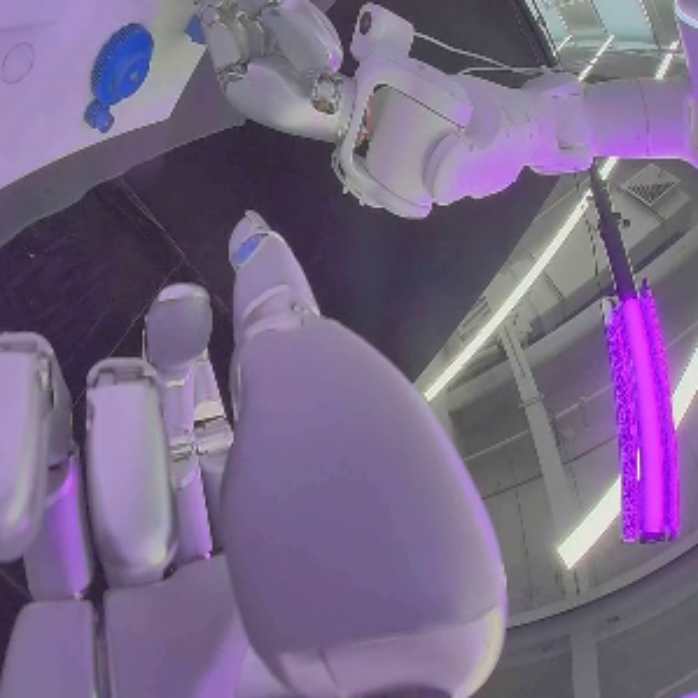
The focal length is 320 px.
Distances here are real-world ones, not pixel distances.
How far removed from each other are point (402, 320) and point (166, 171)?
103.6cm

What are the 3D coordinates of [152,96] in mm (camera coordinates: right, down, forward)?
(-200, -230, 258)

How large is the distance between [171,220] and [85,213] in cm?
24.2

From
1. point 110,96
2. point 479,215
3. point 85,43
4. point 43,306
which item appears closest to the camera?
point 85,43

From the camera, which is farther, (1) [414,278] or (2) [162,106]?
(1) [414,278]

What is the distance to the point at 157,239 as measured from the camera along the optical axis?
70.6cm

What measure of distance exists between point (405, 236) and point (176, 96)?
3.434 ft

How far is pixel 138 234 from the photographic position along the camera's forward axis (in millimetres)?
662

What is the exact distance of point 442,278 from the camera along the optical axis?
4.482ft

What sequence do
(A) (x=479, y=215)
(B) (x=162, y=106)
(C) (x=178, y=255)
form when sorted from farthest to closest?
1. (A) (x=479, y=215)
2. (C) (x=178, y=255)
3. (B) (x=162, y=106)

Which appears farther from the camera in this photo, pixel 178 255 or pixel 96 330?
pixel 178 255

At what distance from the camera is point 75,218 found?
514 millimetres

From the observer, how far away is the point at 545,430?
7.547 ft

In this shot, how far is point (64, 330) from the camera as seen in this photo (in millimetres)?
506

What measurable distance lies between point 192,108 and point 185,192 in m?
0.479

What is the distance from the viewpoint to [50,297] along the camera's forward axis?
0.473 m

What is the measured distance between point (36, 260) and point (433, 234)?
52.41 inches

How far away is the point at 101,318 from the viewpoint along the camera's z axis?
1.924ft

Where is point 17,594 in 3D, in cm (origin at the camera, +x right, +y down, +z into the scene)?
(-60.7, 39.0, 29.5)

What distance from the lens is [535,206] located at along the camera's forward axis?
1.321 m

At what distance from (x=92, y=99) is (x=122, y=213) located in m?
0.587

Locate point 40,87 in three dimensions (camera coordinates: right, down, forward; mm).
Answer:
(-185, -144, 109)

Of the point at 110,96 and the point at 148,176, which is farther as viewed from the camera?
the point at 148,176
